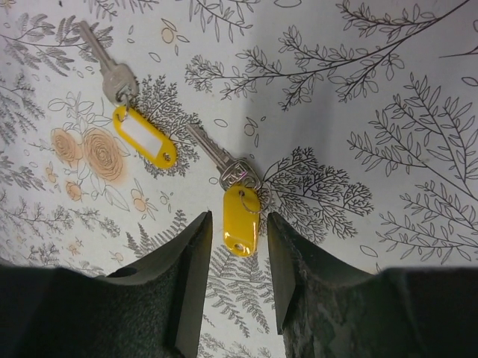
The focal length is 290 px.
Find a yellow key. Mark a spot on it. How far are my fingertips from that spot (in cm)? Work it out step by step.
Where the fingertips would meet: pixel (240, 218), depth ~ 14.9 cm
Yellow key: pixel (135, 130), depth ~ 17.7 cm
Ahead = object depth - fingertip depth = 17.7 - 14.9 = 2.8 cm
Right of the fingertips ~ -6.4 cm
Down from the fingertips ~ -5.0 cm
Distance = sqrt(ahead**2 + right**2 + down**2) = sqrt(2.8**2 + (-6.4)**2 + (-5.0)**2) = 8.6 cm
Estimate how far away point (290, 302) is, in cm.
7.9
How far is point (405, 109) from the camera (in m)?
0.116
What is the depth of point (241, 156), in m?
0.157
